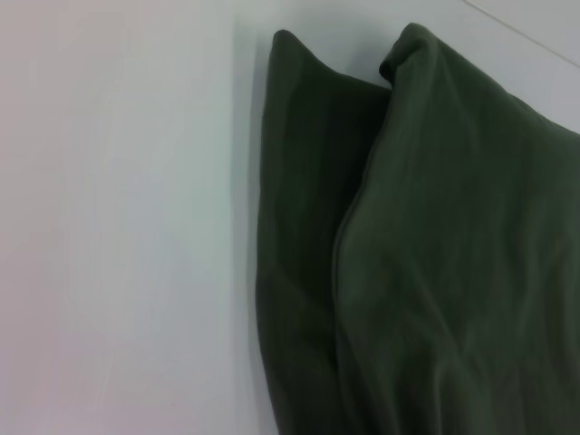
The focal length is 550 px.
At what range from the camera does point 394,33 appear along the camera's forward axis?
284 millimetres

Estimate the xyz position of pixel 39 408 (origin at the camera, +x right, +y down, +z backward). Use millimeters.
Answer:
(-71, 55, -163)

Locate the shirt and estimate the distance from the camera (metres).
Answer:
(435, 255), 0.238 metres

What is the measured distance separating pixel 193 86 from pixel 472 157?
0.136m

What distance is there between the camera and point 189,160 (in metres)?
0.209

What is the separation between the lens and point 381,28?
279mm

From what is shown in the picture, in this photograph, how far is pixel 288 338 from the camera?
205 millimetres

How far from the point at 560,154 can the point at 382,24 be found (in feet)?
0.387

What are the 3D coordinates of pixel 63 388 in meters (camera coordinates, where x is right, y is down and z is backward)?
(-0.066, 0.050, -0.168)

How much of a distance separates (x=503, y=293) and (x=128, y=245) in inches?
6.62

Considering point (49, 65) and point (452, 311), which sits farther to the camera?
point (452, 311)

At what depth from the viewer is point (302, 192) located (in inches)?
8.86

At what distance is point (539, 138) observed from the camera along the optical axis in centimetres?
29.0

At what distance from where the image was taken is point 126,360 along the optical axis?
0.178 metres

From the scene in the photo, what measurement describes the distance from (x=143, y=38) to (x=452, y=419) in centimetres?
18.8

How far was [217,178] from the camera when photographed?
8.35 inches

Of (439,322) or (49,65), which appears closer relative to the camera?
(49,65)

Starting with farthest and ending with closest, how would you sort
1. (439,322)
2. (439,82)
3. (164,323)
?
(439,82) > (439,322) > (164,323)
